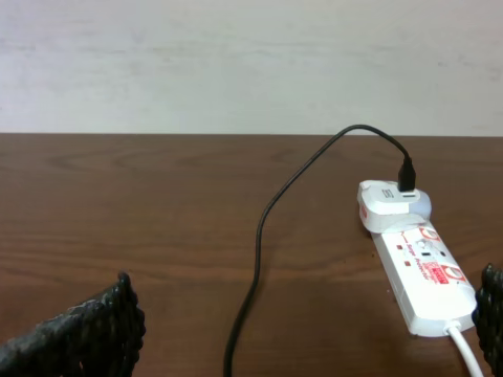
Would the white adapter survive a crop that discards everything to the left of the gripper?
yes
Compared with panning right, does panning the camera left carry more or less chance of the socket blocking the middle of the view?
less
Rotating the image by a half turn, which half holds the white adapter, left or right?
left
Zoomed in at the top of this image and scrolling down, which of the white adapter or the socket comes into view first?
the white adapter
